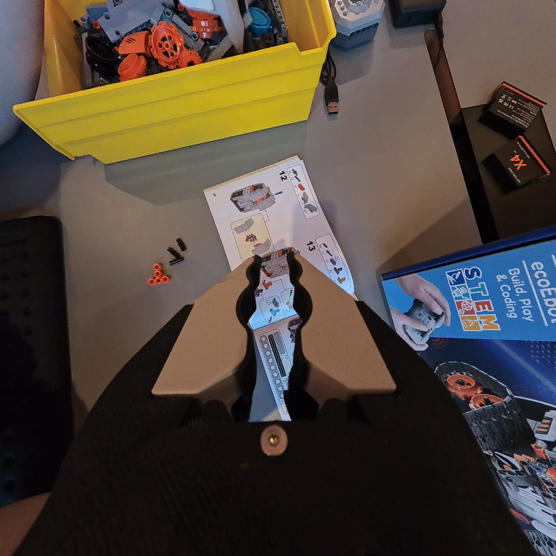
d(the spot at (79,107), the spot at (215,42)) (millimetres):
191
the spot at (184,29) / the spot at (500,188) distance (millimetres):
425
camera distance the spot at (184,29) minus the spot at (499,407) (millimetres):
110
the spot at (276,336) camera range (millimetres):
261
distance camera to the spot at (79,107) (millimetres):
209
distance the spot at (499,407) to the spot at (193,206) (millimetres):
344
the spot at (215,42) depth estimate (millimetres):
291
the spot at (500,188) depth from viewpoint (millimetres):
281
